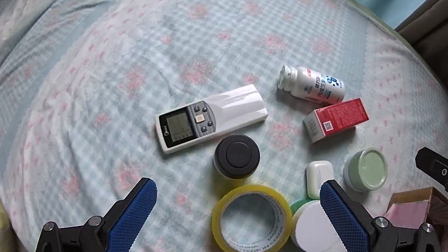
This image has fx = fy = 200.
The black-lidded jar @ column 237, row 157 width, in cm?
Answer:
The width of the black-lidded jar @ column 237, row 157 is 5.5 cm.
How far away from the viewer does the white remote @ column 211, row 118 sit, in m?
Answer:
The camera sees the white remote @ column 211, row 118 at a depth of 0.262 m.
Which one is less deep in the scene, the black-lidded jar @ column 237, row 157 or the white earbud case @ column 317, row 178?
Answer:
The nearer to the camera, of the black-lidded jar @ column 237, row 157 and the white earbud case @ column 317, row 178, is the black-lidded jar.
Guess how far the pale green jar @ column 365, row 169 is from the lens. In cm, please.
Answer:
Along the camera's viewing axis, the pale green jar @ column 365, row 169 is 24.7 cm out.
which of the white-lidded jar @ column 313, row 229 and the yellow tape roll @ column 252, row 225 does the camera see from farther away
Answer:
As for the white-lidded jar @ column 313, row 229 and the yellow tape roll @ column 252, row 225, the farther away is the yellow tape roll.
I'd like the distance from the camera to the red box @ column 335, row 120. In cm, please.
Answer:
The depth of the red box @ column 335, row 120 is 26.3 cm.
